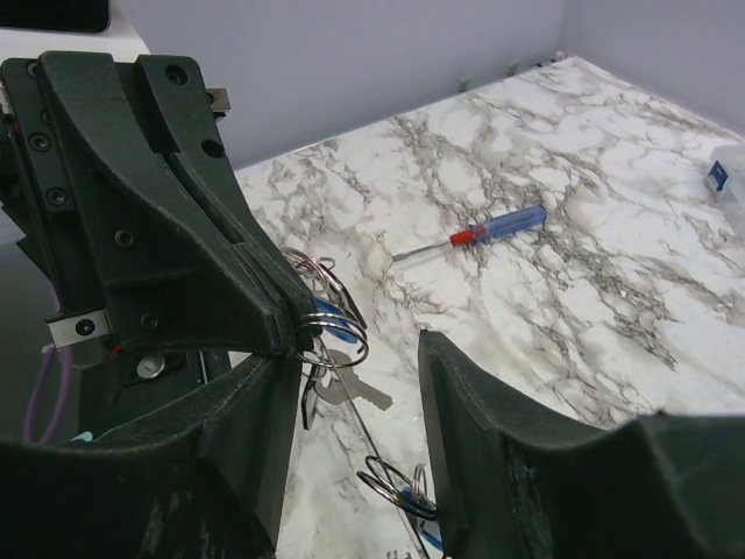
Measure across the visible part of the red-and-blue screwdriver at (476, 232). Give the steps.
Real span ≈ 18.7 cm
Edges: (394, 256), (546, 213)
Span in the image = √((546 − 394)² + (256 − 213)²) = 158 px
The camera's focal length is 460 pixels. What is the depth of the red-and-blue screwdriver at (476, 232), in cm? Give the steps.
Distance = focal length × real span / span in the image = 460 × 18.7 / 158 = 54.4 cm
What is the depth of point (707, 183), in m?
0.556
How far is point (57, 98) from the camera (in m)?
0.139
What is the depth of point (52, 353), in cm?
51.3
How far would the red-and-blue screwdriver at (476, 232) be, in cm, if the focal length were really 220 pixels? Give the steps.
Distance = focal length × real span / span in the image = 220 × 18.7 / 158 = 26.0 cm
